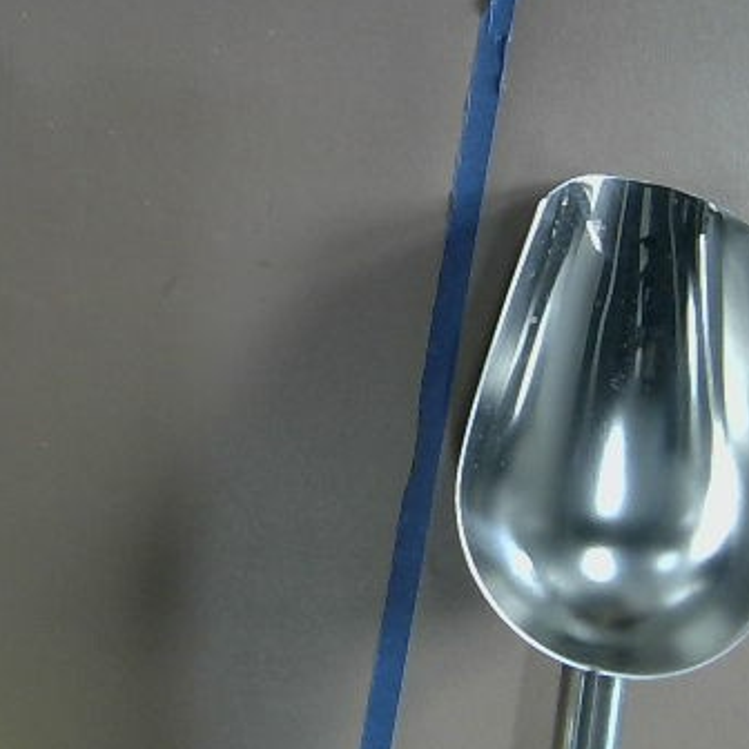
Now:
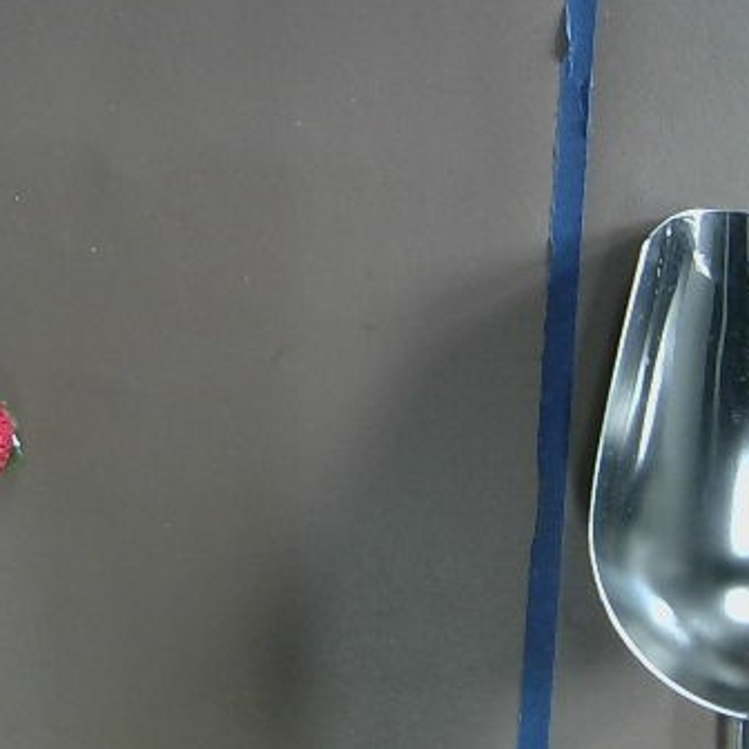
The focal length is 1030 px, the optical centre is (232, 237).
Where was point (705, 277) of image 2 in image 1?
[597, 243]
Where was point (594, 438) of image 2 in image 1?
[471, 390]
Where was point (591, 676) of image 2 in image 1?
[449, 623]
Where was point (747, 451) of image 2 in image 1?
[620, 417]
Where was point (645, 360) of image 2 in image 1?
[530, 318]
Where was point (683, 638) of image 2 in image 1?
[539, 592]
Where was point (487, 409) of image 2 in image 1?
[373, 354]
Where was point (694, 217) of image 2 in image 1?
[592, 183]
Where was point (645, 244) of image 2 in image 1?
[541, 204]
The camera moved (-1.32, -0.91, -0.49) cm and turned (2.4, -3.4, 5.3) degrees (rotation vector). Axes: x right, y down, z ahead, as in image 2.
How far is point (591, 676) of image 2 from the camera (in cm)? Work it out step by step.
Same point in image 1: (449, 623)
Lens distortion: small
Without the rotation = (449, 623) rotated by (-2.4, 3.4, -5.3) degrees = (556, 654)
Disparity in x = 556 - 591 = -35 px
Pixels from centre = 556 - 232 = 324 px
Depth = (focal length × move right - pixels from centre × move ahead) / disparity = (1030 × (-1.32) - 324 × (-0.49)) / (-35) = (-1359.6 - (-158.76)) / (-35) = -1200.84 / (-35) = 34.3 cm
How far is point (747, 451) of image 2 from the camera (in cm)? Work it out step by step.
Same point in image 1: (620, 417)
Lens distortion: small
Without the rotation = (620, 417) rotated by (-2.4, 3.4, -5.3) degrees = (712, 426)
Disparity in x = 712 - 747 = -35 px
Pixels from centre = 712 - 232 = 480 px
Depth = (focal length × move right - pixels from centre × move ahead) / disparity = (1030 × (-1.32) - 480 × (-0.49)) / (-35) = (-1359.6 - (-235.2)) / (-35) = -1124.4 / (-35) = 32.1 cm
